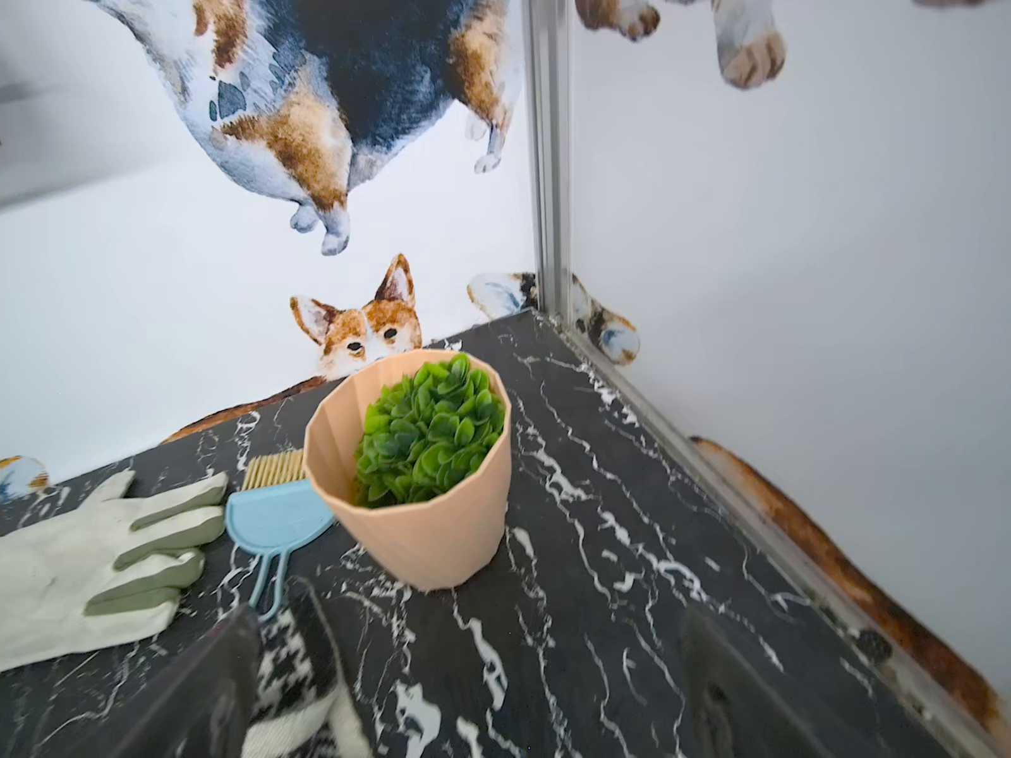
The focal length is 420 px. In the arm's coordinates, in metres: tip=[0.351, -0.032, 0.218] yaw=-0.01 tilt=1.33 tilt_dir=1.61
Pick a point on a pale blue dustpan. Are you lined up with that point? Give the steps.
Pale blue dustpan: pixel (277, 519)
Where the gripper would land if lowered vertically: below the image
Gap right in the image ~ -0.213 m
Gap up in the image ~ 0.171 m
Image right, in the arm's axes = (cos(yaw), sin(yaw)) = (cos(-0.01), sin(-0.01)) = (1.000, -0.010)
Image up, in the arm's axes = (-sin(yaw), cos(yaw)) = (0.010, 1.000)
Move = gap right * image right + gap up * image up = -0.213 * (1.000, -0.010) + 0.171 * (0.010, 1.000) = (-0.211, 0.173) m
Goal = tip + move = (0.351, -0.032) + (-0.211, 0.173) = (0.140, 0.141) m
Length of the move = sqrt((-0.211)**2 + 0.173**2) = 0.273 m
Lined up (within 0.02 m)? 0.273 >= 0.02, so no
